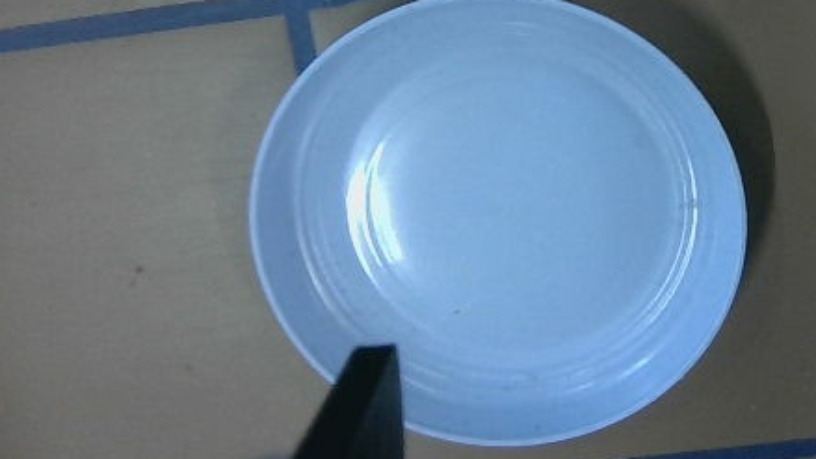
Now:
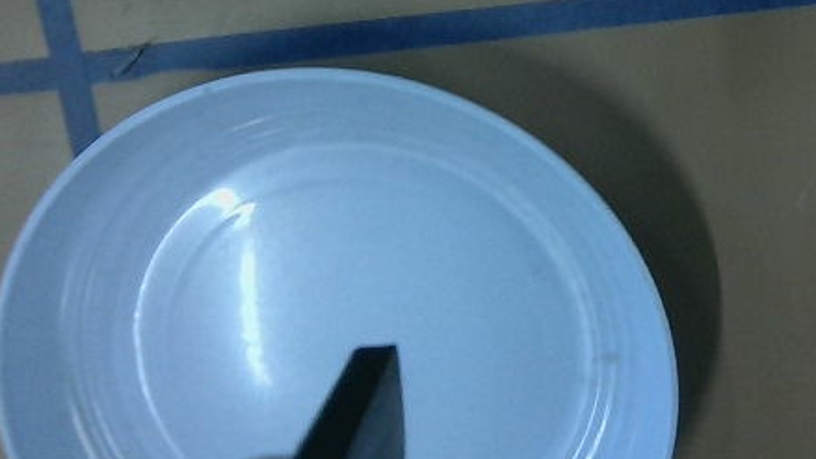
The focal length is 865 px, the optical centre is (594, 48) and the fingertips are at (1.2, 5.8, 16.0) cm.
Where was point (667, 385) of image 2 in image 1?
[738, 221]
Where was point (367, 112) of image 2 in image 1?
[515, 24]
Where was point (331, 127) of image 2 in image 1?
[489, 36]
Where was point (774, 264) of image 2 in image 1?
[814, 133]
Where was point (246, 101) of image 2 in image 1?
[428, 19]
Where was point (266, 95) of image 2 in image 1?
[443, 14]
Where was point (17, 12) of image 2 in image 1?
out of view
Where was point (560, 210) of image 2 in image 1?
[659, 93]
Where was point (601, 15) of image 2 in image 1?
out of view
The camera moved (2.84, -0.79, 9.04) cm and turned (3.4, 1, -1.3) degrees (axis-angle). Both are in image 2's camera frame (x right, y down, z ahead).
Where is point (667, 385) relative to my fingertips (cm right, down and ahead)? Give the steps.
Match in image 1: (738, 221)
Lens distortion: small
Without the rotation = (738, 221) rotated by (-3.4, -1, 1.3) degrees = (720, 278)
Shift in y = 278 − 385 = -107 px
Pixels from centre = 278 − 48 = 230 px
Depth = (focal length × move down − pixels from centre × move ahead) ÷ shift = (865 × (-0.79) − 230 × 9.04) ÷ (-107) = (-683.35 − 2079.2) ÷ (-107) = -2762.55 ÷ (-107) = 25.8 cm
Right of the camera = (x − centre x) × depth ÷ focal length = (667 − 594) × 25.8 ÷ 865 = 2.2 cm
Down from the camera = (y − centre y) × depth ÷ focal length = (385 − 48) × 25.8 ÷ 865 = 10.1 cm
From the fingertips = (right, down, depth) − fingertips = (2.2, 10.1, 25.8) − (1.2, 5.8, 16.0) = (1.0, 4.3, 9.8) cm
Between the fingers? no
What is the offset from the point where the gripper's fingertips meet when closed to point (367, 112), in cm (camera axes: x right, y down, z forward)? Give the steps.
Match in image 1: (515, 24)
Lens distortion: small
Without the rotation = (515, 24) rotated by (-3.4, -1, 1.3) degrees = (500, 73)
Shift in x = 500 − 367 = 133 px
Pixels from centre = 500 − 594 = -94 px
Depth = (focal length × move right − pixels from centre × move ahead) ÷ shift = (865 × 2.84 − (-94) × 9.04) ÷ 133 = (2456.6 − (-849.76)) ÷ 133 = 3306.36 ÷ 133 = 24.9 cm
Right of the camera = (x − centre x) × depth ÷ focal length = (367 − 594) × 24.9 ÷ 865 = -6.5 cm
Down from the camera = (y − centre y) × depth ÷ focal length = (112 − 48) × 24.9 ÷ 865 = 1.8 cm
From the fingertips = (right, down, depth) − fingertips = (-6.5, 1.8, 24.9) − (1.2, 5.8, 16.0) = (-7.7, -4.0, 8.9) cm
Between the fingers? no
